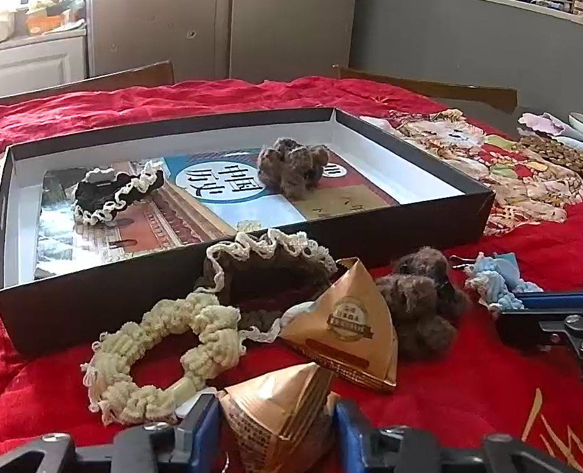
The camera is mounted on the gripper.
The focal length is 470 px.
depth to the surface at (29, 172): 0.34 meters
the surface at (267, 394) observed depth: 0.13 meters
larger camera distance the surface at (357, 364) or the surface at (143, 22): the surface at (143, 22)
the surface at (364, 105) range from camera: 0.64 meters
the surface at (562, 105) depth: 0.97 meters
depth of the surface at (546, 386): 0.20 meters
